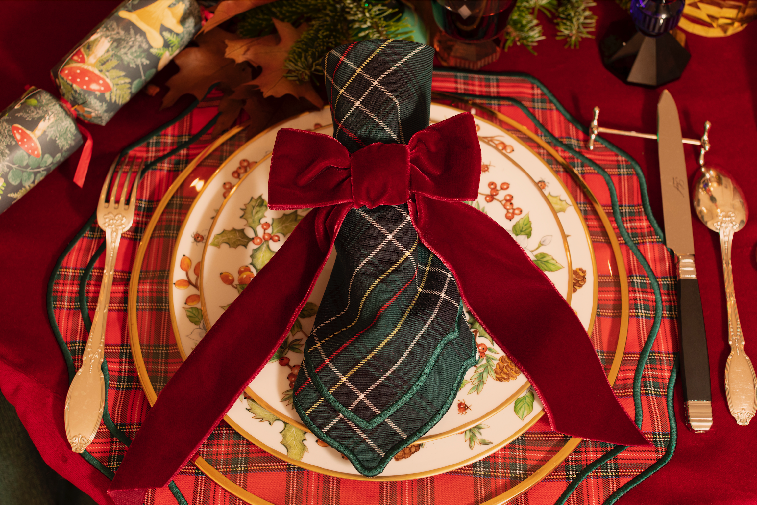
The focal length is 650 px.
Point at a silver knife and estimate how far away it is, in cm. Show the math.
Pixel: (684, 265)
Edges: (666, 89), (699, 432)
Apparent size = sqrt((699 - 666)**2 + (432 - 89)**2) = 345 px
True size ~ 23.3 cm
Distance from the camera = focal length * true size / apparent size = 650 * 23.3 / 345 = 43.9 cm
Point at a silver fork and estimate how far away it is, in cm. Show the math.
Pixel: (94, 350)
Edges: (76, 450), (126, 161)
Apparent size = sqrt((126 - 76)**2 + (450 - 161)**2) = 293 px
True size ~ 19.1 cm
Distance from the camera = focal length * true size / apparent size = 650 * 19.1 / 293 = 42.4 cm
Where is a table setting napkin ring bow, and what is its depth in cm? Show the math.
Pixel: (381, 286)
Edges: (135, 502), (480, 153)
Apparent size = sqrt((480 - 135)**2 + (502 - 153)**2) = 491 px
True size ~ 29.5 cm
Distance from the camera = focal length * true size / apparent size = 650 * 29.5 / 491 = 39.1 cm
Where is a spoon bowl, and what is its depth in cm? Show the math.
Pixel: (719, 200)
Edges: (700, 171), (738, 230)
Apparent size = sqrt((738 - 700)**2 + (230 - 171)**2) = 70 px
True size ~ 5.0 cm
Distance from the camera = focal length * true size / apparent size = 650 * 5.0 / 70 = 46.4 cm
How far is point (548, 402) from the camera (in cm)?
39.0
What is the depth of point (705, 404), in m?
0.401
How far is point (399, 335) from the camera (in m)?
0.368
